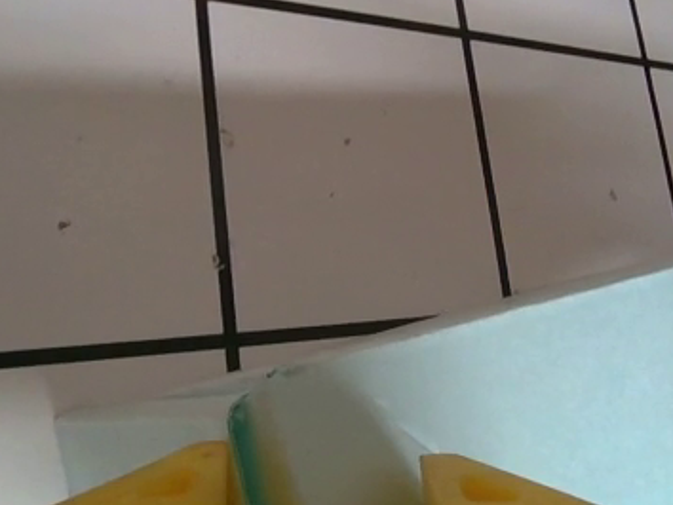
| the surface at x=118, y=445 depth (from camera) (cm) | 13.3 |
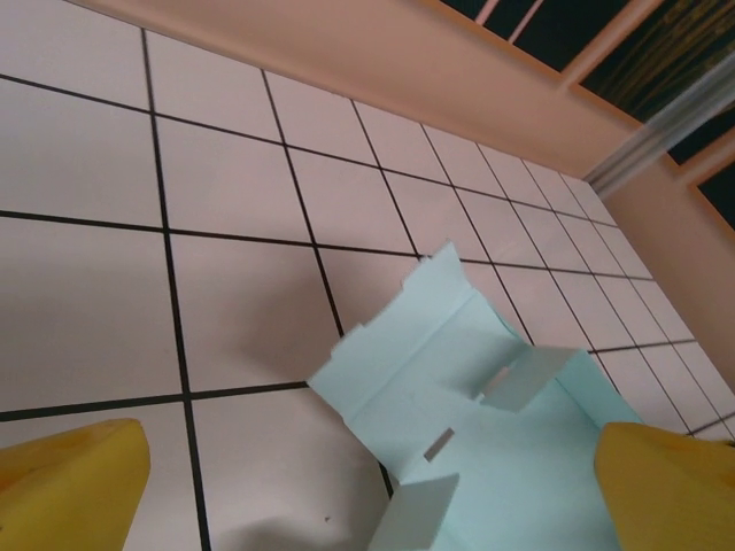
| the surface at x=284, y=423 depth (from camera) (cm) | 23.6 |
